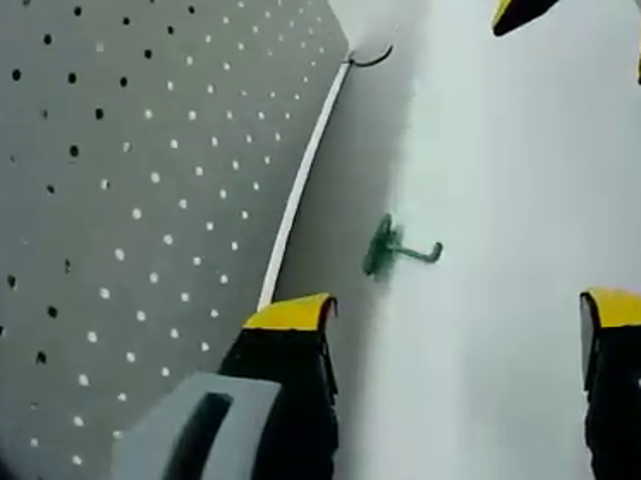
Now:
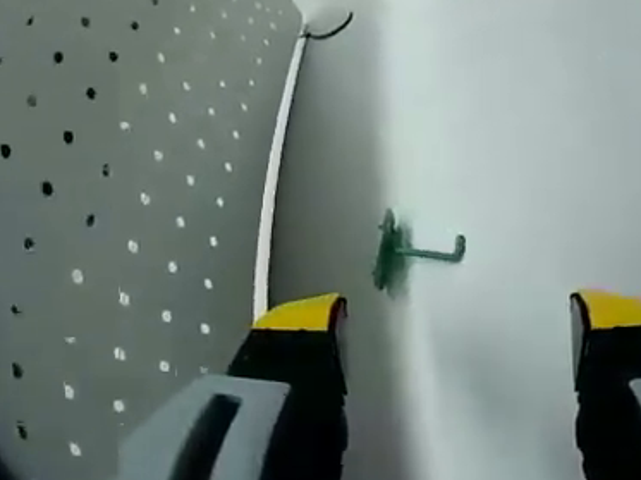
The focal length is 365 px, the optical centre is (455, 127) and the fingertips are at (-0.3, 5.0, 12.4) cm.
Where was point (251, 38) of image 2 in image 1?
[283, 56]
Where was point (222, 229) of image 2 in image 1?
[241, 235]
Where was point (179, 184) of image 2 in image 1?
[215, 190]
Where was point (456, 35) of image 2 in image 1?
[475, 78]
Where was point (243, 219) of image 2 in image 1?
[262, 229]
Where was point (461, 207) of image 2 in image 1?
[447, 219]
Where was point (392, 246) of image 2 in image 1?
[384, 242]
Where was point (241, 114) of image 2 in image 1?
[275, 141]
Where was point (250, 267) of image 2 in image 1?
[263, 265]
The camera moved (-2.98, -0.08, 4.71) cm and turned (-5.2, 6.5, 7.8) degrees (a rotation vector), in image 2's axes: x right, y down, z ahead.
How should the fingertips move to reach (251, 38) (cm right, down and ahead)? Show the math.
Match in image 1: (283, 56)
Lens distortion: too large to triangulate
Depth ~ 25.8 cm
Right of the camera ~ -16.6 cm
Down from the camera ~ -7.2 cm
Offset = (right, down, depth) - fingertips = (-16.6, -7.2, 25.8) - (-0.3, 5.0, 12.4) = (-16.3, -12.2, 13.4) cm
Between the fingers? no
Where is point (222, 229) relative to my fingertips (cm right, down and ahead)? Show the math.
Match in image 1: (241, 235)
Lens distortion: too large to triangulate
Depth ~ 17.7 cm
Right of the camera ~ -13.8 cm
Down from the camera ~ 6.0 cm
Offset = (right, down, depth) - fingertips = (-13.8, 6.0, 17.7) - (-0.3, 5.0, 12.4) = (-13.5, 1.0, 5.3) cm
Between the fingers? no
